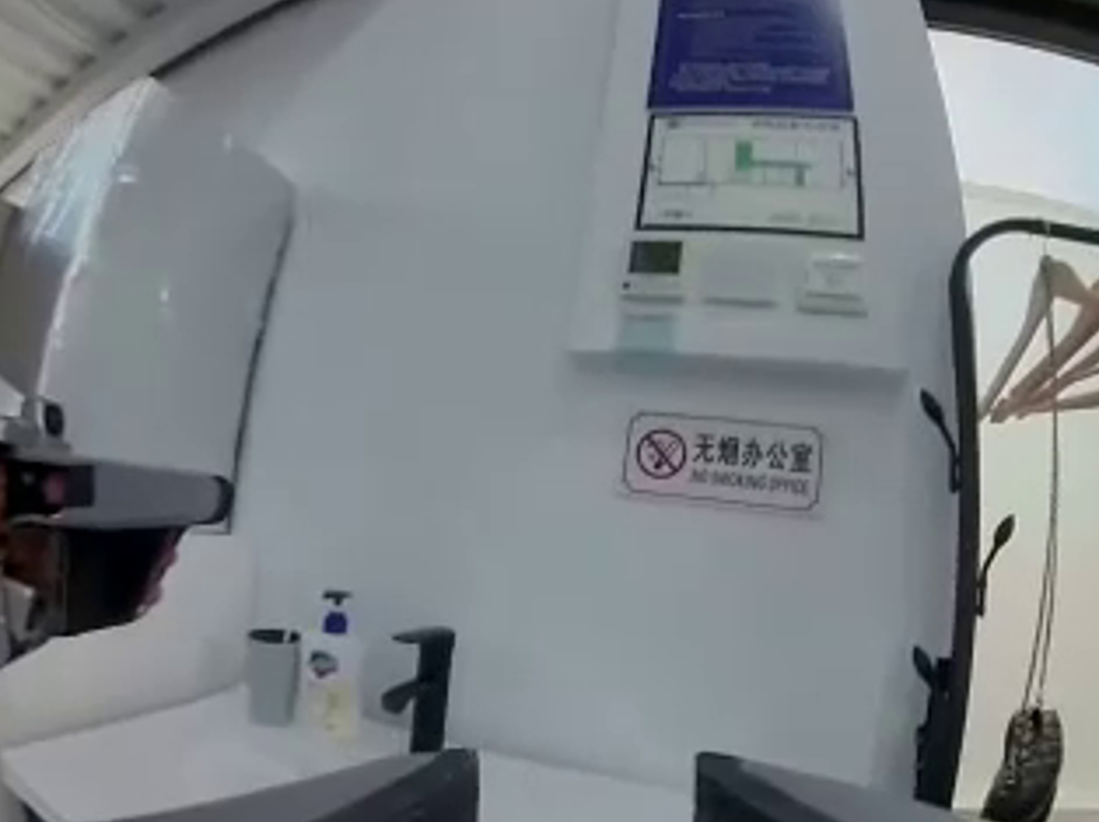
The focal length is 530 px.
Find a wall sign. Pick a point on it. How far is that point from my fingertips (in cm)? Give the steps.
Where the fingertips would meet: at (561, 740), depth ~ 10.7 cm
Wall sign: at (733, 463), depth ~ 64.6 cm
Forward = object depth - fingertip depth = 64.6 - 10.7 = 53.9 cm
Right of the fingertips ~ 18.1 cm
Down from the fingertips ~ -8.9 cm
Distance = sqrt(forward**2 + right**2 + down**2) = sqrt(53.9**2 + 18.1**2 + (-8.9)**2) = 57.6 cm
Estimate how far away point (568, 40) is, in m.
0.764
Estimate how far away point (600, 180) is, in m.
0.688
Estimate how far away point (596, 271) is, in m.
0.671
